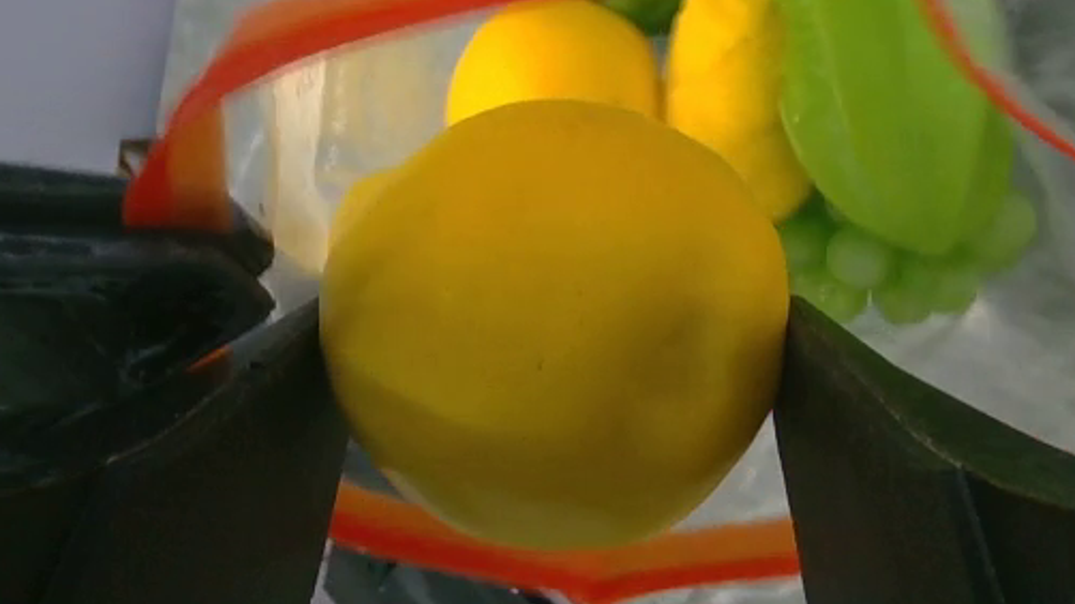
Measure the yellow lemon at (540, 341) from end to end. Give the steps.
Real size ~ 6.6 cm
Endpoints: (399, 484), (721, 161)
Apparent size = sqrt((721 - 399)**2 + (484 - 161)**2) = 456 px
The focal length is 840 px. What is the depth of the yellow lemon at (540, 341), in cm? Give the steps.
Distance from the camera = focal length * real size / apparent size = 840 * 6.6 / 456 = 12.2 cm
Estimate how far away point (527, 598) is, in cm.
40.3
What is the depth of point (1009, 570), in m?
0.06
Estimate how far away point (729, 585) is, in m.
0.33
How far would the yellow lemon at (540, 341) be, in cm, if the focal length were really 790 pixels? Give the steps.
Distance from the camera = focal length * real size / apparent size = 790 * 6.6 / 456 = 11.4 cm
